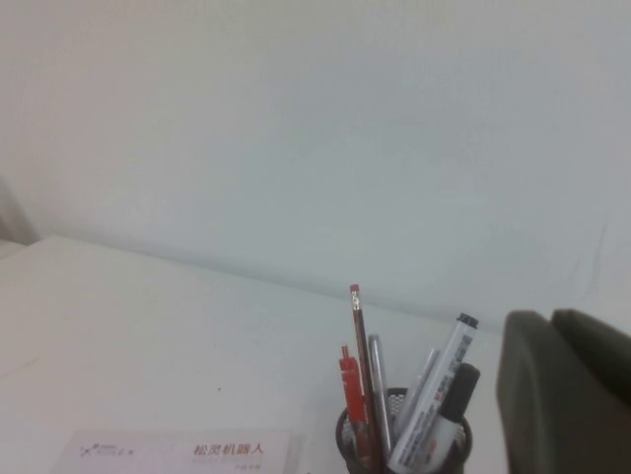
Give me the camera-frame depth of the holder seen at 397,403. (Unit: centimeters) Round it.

41 cm

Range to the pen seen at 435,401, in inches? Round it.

15 in

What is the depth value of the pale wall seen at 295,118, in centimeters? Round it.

62 cm

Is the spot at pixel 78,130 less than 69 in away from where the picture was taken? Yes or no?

yes

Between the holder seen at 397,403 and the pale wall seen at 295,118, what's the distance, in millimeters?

331 mm

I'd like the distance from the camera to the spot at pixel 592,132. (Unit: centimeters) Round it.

50 cm

